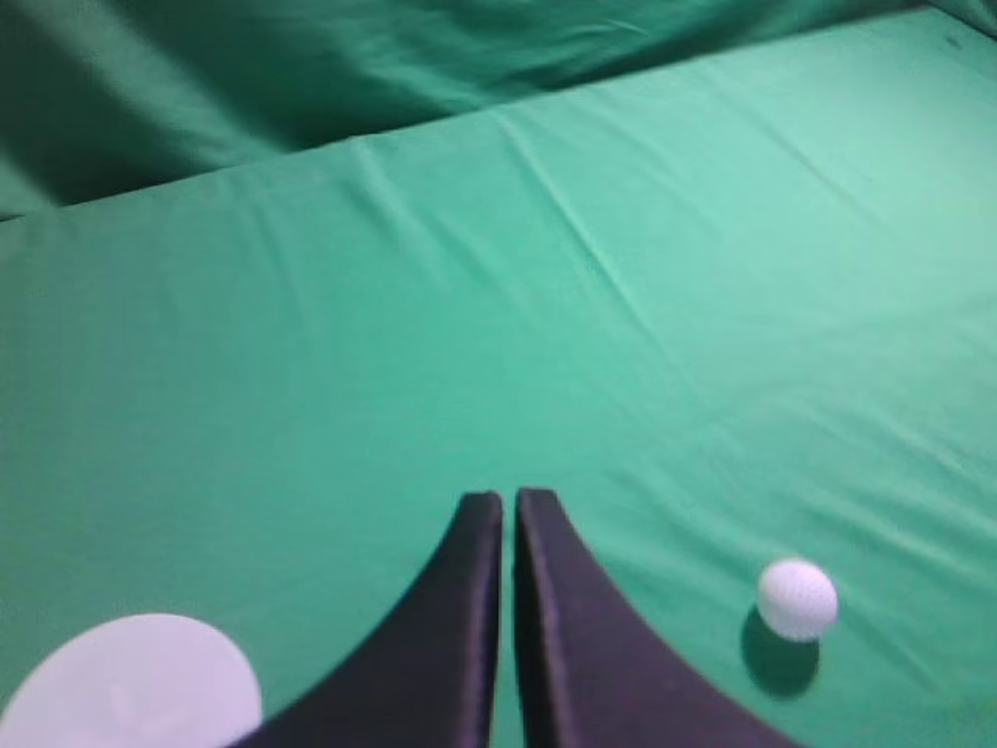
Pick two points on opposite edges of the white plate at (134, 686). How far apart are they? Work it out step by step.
Real size ~ 10.9 cm
Edge pixels: (25, 680), (256, 680)
Size in pixels = 256 - 25 = 231 px
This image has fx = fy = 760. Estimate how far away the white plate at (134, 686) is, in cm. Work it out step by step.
Distance from the camera = focal length * real size / size in pixels = 760 * 10.9 / 231 = 35.9 cm
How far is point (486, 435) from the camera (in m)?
0.490
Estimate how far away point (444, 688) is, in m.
0.068
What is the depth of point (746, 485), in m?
0.473
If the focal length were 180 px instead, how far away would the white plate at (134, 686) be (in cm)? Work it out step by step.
Distance from the camera = focal length * real size / size in pixels = 180 * 10.9 / 231 = 8.5 cm
